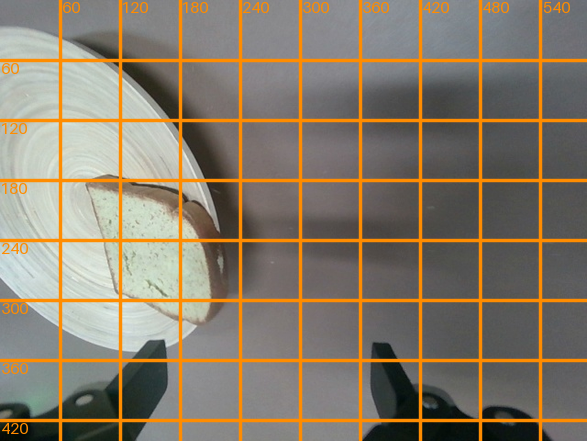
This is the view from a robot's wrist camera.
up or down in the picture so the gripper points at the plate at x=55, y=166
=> Up
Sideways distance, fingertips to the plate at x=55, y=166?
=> 213 millimetres left
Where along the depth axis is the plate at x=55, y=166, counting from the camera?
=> 330 millimetres
